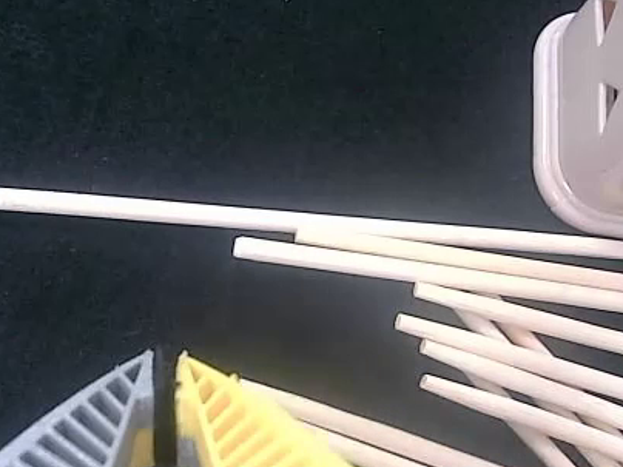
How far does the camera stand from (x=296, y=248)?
19.3cm

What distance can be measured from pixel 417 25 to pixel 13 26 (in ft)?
0.401

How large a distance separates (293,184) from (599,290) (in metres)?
0.089

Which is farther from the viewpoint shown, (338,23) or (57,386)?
(338,23)

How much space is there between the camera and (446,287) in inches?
7.82

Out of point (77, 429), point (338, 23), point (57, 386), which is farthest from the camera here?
point (338, 23)

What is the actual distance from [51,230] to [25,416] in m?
0.049

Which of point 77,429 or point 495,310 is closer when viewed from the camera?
point 77,429

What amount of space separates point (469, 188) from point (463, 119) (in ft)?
0.074

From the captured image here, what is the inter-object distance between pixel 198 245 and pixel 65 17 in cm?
8.1

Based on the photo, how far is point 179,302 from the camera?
0.599 feet

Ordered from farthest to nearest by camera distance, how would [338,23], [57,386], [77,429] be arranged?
1. [338,23]
2. [57,386]
3. [77,429]

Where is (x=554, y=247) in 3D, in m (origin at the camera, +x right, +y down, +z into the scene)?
(0.068, 0.004, 0.208)

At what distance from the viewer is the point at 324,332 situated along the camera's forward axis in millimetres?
188

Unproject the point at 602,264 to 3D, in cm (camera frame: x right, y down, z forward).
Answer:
(8.2, 0.9, 21.1)

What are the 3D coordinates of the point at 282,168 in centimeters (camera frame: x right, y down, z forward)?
(-0.8, -1.9, 20.2)

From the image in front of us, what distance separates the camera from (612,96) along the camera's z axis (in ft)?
0.643

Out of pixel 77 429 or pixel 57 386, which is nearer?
pixel 77 429

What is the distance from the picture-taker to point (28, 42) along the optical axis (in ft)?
0.658

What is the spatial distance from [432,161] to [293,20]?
0.199 feet

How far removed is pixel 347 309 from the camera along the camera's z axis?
0.627ft

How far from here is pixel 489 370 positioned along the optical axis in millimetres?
192

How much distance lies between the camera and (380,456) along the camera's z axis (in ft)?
0.579
